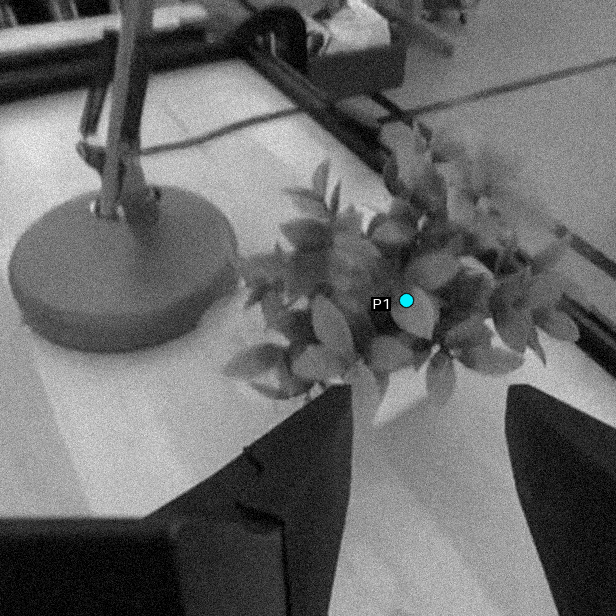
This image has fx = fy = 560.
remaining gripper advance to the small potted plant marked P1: 0.10 m
